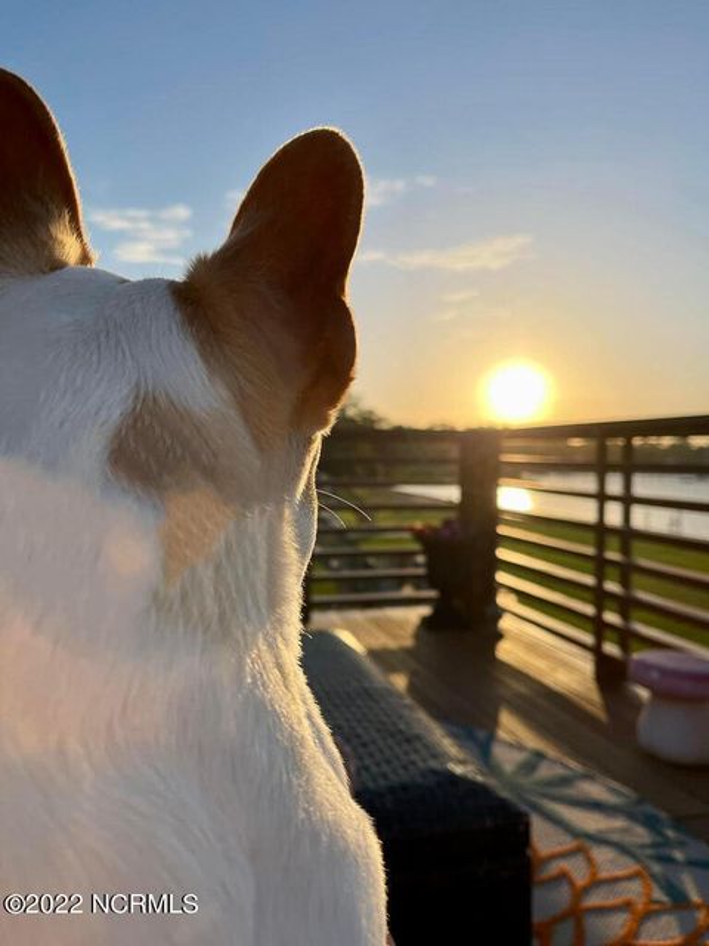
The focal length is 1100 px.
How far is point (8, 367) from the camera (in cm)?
196.4
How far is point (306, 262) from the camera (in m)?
2.03
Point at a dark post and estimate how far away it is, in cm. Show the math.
Position in the image: (600, 556)
Endpoints: (597, 674), (600, 435)
Apparent size = √((600 - 597)² + (674 - 435)²) = 239 px
Physical size ≈ 100.3 cm
Distance from the camera = focal length · physical size / apparent size = 1100 · 100.3 / 239 = 461.6 cm
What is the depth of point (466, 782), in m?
2.65
